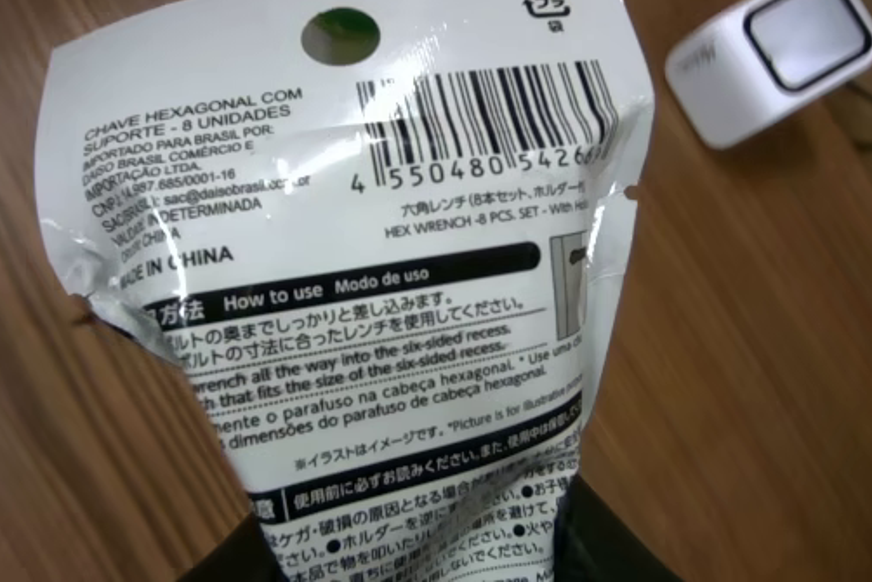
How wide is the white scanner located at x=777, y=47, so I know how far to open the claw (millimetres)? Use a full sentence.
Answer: The breadth of the white scanner located at x=777, y=47 is about 89 mm.
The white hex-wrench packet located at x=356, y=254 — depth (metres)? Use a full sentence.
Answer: The depth of the white hex-wrench packet located at x=356, y=254 is 0.060 m.
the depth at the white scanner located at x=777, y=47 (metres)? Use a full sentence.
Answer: In camera coordinates, the white scanner located at x=777, y=47 has a depth of 0.413 m.
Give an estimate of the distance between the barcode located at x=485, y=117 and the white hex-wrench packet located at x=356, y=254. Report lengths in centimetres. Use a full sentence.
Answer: The barcode located at x=485, y=117 and the white hex-wrench packet located at x=356, y=254 are 2.1 cm apart.
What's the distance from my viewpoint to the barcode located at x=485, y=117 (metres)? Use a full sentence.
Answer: The z-distance from the camera to the barcode located at x=485, y=117 is 0.064 m.
